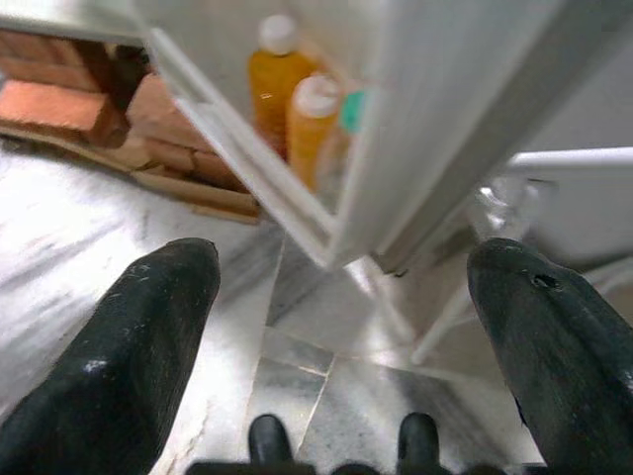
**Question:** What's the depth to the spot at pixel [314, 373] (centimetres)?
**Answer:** 72.7cm

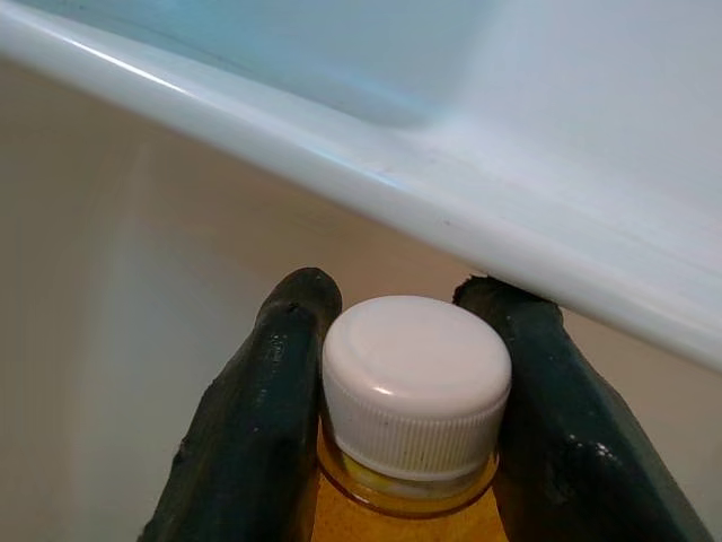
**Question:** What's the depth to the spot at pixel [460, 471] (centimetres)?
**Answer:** 6.4cm

